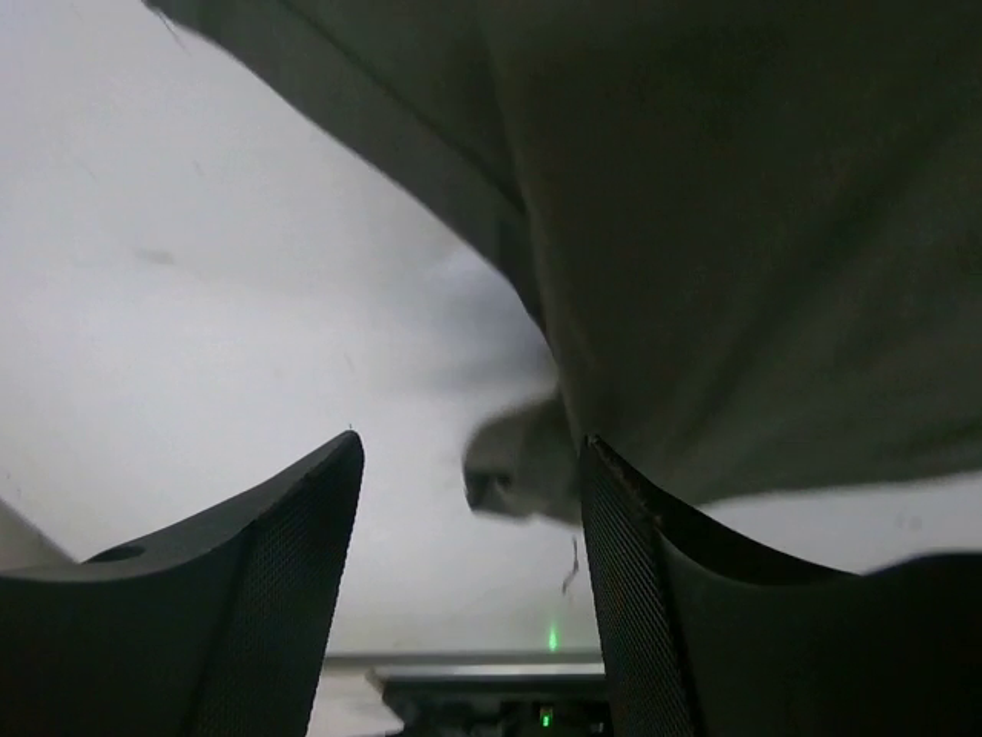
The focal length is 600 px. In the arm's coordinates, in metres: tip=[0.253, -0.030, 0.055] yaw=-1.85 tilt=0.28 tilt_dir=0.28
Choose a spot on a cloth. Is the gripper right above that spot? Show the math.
Cloth: at (724, 195)
Spot straight below the gripper: (496, 339)
Gap right in the image ~ 0.057 m
Gap up in the image ~ 0.050 m
Image right, in the arm's axes = (cos(yaw), sin(yaw)) = (cos(-1.85), sin(-1.85)) = (-0.276, -0.961)
Image up, in the arm's axes = (-sin(yaw), cos(yaw)) = (0.961, -0.276)
Move = gap right * image right + gap up * image up = 0.057 * (-0.276, -0.961) + 0.050 * (0.961, -0.276) = (0.032, -0.069) m
Target = tip + move = (0.253, -0.030) + (0.032, -0.069) = (0.285, -0.099) m
Length of the move = sqrt(0.032**2 + (-0.069)**2) = 0.076 m
Lined up (within 0.02 m)? 0.076 >= 0.02, so no
